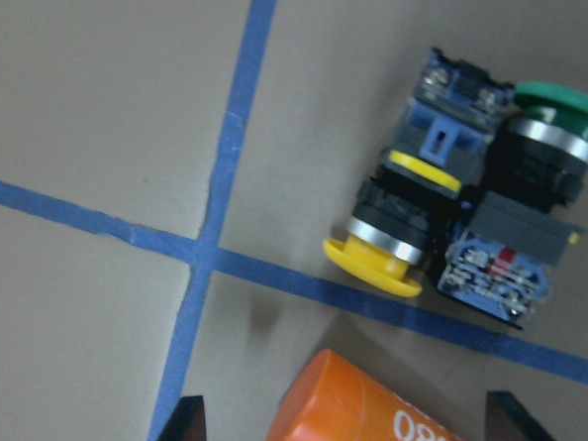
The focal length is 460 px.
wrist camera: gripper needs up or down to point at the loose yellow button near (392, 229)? up
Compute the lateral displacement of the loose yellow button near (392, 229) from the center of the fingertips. right 1.7 cm
